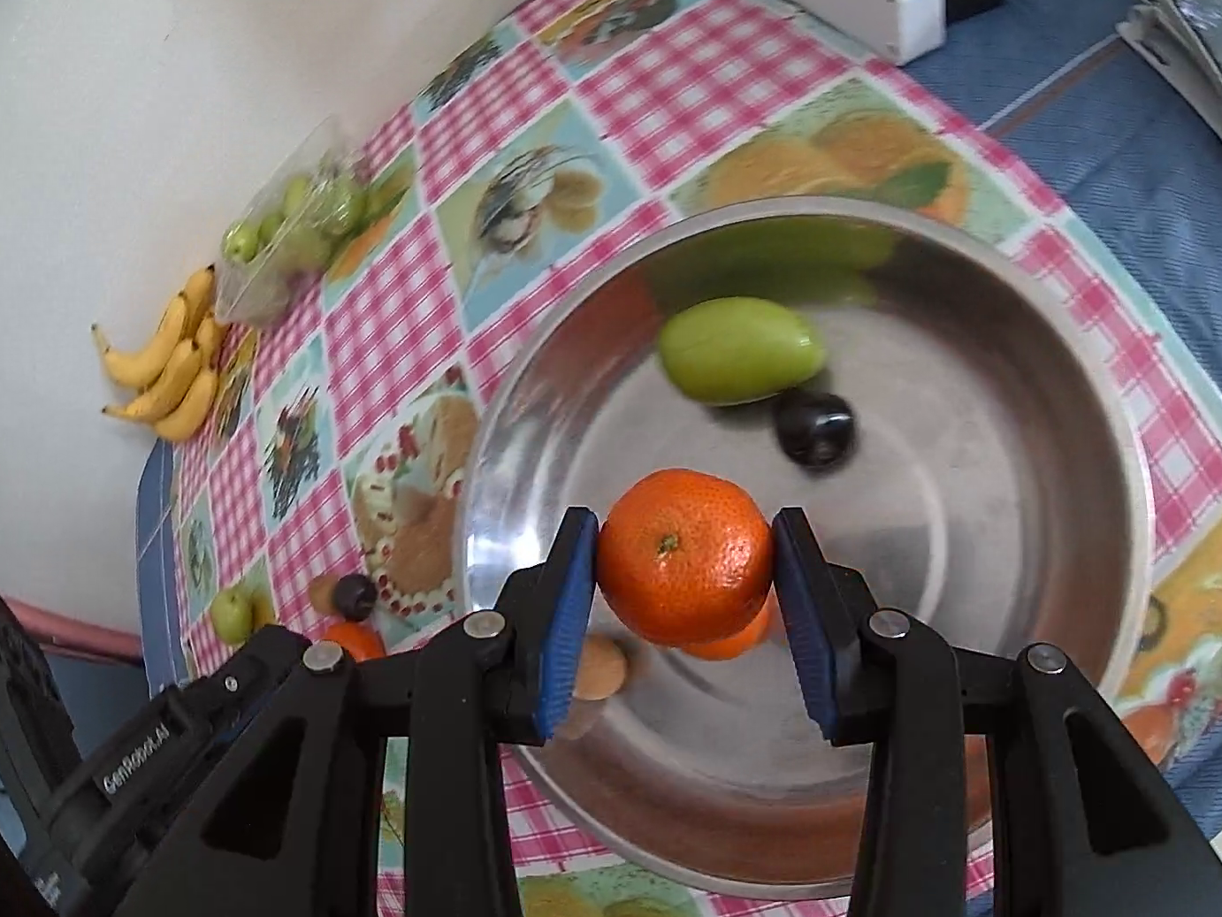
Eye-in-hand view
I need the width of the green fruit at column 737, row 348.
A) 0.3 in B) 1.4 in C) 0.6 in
B
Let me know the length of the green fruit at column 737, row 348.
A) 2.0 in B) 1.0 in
A
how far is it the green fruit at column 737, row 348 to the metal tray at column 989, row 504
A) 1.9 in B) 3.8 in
B
